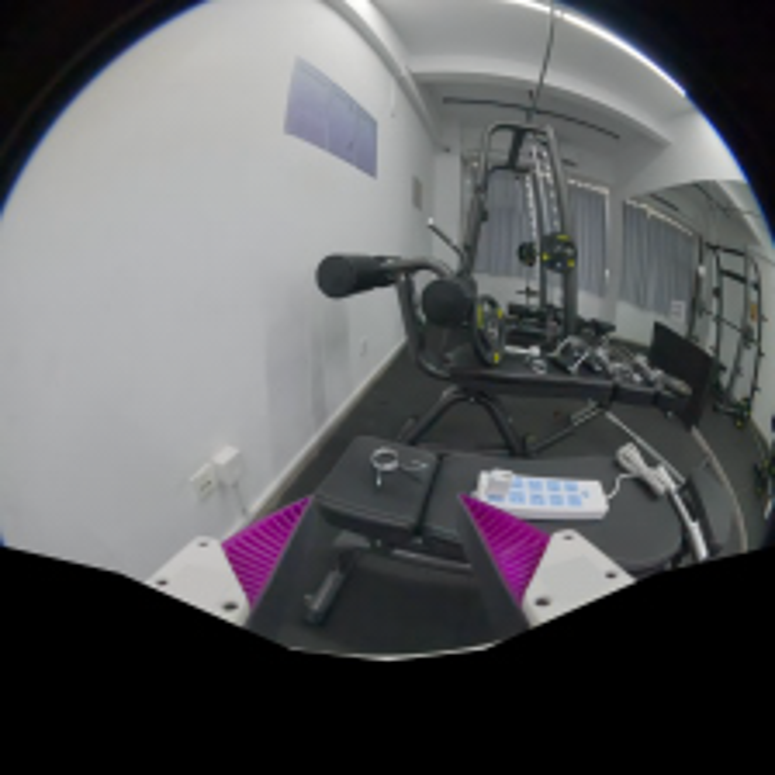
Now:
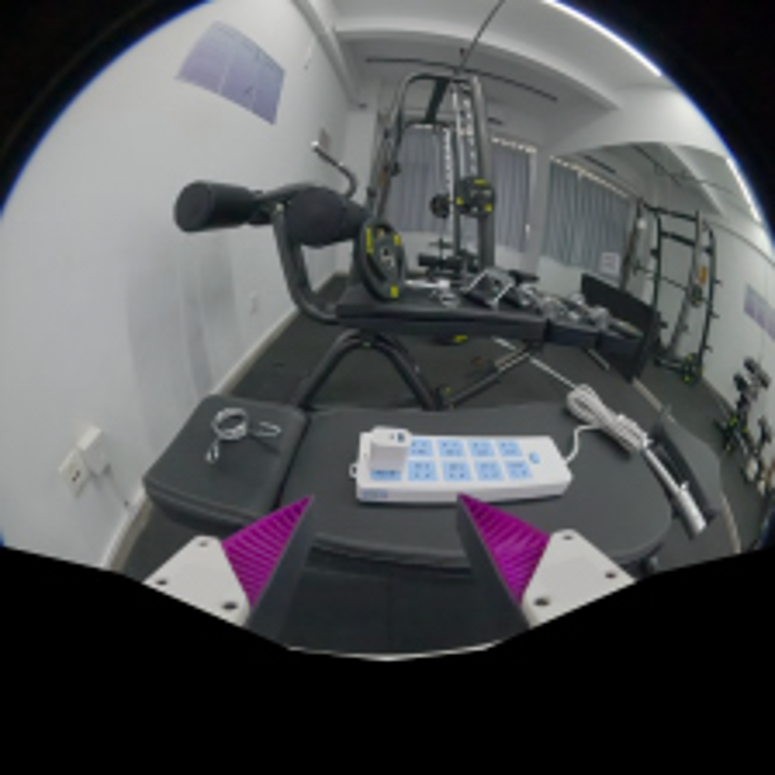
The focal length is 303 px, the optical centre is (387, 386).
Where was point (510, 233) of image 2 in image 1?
[590, 278]
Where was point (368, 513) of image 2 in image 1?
hidden
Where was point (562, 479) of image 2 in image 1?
[601, 508]
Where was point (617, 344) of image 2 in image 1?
[671, 402]
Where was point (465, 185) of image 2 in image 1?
[549, 240]
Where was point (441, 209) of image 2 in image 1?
[527, 257]
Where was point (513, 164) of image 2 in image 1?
[589, 205]
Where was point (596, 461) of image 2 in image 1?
[631, 499]
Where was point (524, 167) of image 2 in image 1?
[599, 209]
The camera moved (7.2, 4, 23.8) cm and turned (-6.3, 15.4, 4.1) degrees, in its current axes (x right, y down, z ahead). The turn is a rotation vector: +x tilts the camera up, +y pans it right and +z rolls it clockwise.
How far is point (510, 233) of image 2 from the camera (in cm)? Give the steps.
In image 1: (590, 278)
Lens distortion: too large to triangulate
Estimated depth: about 387.0 cm
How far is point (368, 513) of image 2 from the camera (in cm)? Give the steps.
In image 1: hidden, so can't triangulate
Estimated depth: about 33.7 cm
